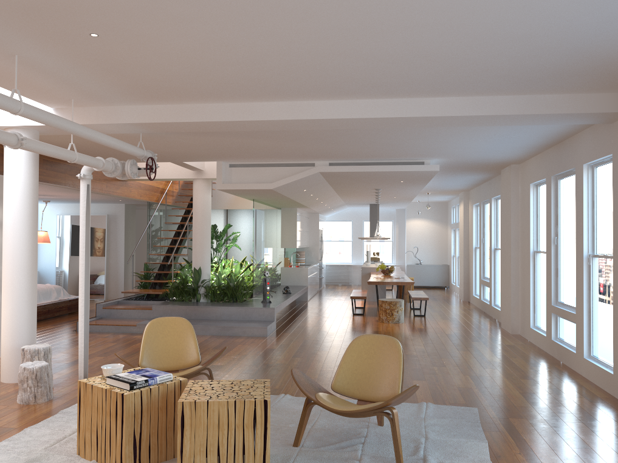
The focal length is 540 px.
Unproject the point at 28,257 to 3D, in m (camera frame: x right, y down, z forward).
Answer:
(-2.91, 0.27, 5.60)

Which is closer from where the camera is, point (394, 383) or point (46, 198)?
point (394, 383)

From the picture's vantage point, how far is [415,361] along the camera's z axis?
21.7ft

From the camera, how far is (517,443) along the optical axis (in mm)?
3932

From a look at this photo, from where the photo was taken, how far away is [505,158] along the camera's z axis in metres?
7.99

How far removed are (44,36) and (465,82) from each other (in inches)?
125

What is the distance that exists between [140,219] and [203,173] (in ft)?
18.3

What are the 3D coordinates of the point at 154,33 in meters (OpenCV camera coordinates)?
(-0.99, -1.27, 3.45)

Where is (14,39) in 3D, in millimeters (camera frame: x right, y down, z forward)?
(-1951, -1271, 3565)

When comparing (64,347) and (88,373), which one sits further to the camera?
(64,347)

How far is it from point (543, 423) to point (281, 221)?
9.37 m

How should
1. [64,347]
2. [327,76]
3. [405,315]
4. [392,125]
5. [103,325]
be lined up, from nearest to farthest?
[327,76] → [392,125] → [64,347] → [103,325] → [405,315]

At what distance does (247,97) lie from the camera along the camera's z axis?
4.98 m

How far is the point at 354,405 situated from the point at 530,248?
17.2 ft

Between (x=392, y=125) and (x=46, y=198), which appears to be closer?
(x=392, y=125)

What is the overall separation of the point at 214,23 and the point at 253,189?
513 cm

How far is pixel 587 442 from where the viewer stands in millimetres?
3965

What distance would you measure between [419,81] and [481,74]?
0.49m

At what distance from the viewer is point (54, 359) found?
6595mm

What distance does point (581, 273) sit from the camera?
5.97 meters

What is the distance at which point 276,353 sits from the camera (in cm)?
702

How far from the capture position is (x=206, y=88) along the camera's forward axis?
4.69 m

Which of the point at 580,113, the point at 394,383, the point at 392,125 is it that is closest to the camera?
the point at 394,383
